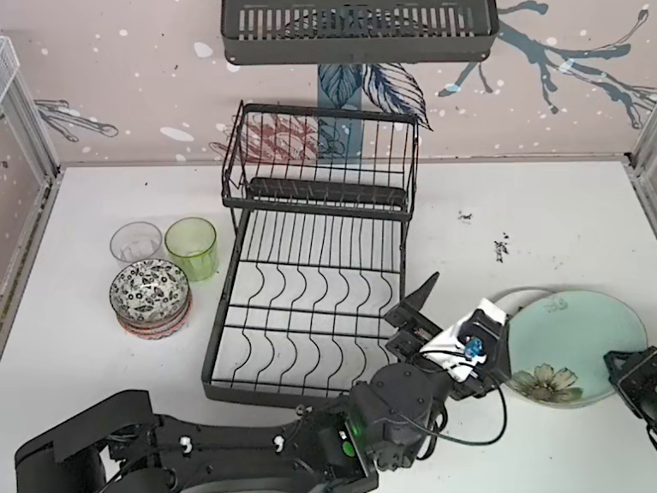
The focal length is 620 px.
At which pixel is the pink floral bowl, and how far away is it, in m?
(156, 291), 0.991 m
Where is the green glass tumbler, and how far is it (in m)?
(189, 239), 1.023 m
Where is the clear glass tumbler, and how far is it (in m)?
(145, 241), 1.057 m
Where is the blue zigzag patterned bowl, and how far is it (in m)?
(170, 333), 0.950 m
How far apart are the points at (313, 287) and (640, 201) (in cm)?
64.8
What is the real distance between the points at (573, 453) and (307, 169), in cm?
55.9
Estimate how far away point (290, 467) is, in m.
0.542
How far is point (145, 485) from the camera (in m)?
0.435
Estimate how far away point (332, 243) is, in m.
1.080
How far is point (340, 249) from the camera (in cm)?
107.0
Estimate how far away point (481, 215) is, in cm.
115.1
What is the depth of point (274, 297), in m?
1.006
